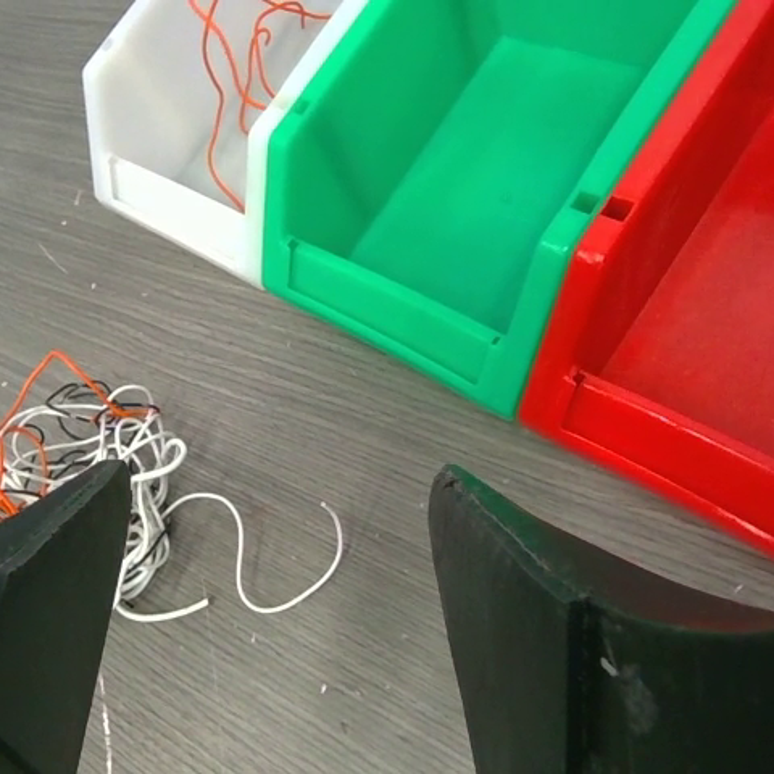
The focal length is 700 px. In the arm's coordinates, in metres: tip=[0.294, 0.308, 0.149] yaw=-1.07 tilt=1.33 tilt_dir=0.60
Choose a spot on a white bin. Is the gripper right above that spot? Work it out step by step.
White bin: at (152, 97)
Going straight down, the gripper lands at: (417, 583)
Error right in the image: about -0.099 m
Error up in the image: about 0.233 m
Image right, in the arm's axes = (cos(yaw), sin(yaw)) = (cos(-1.07), sin(-1.07)) = (0.480, -0.877)
Image up, in the arm's axes = (-sin(yaw), cos(yaw)) = (0.877, 0.480)
Move = error right * image right + error up * image up = -0.099 * (0.480, -0.877) + 0.233 * (0.877, 0.480) = (0.157, 0.199) m
Goal = tip + move = (0.294, 0.308) + (0.157, 0.199) = (0.451, 0.507) m
Length of the move = sqrt(0.157^2 + 0.199^2) = 0.253 m
Lined up (within 0.02 m)? 0.253 >= 0.02, so no
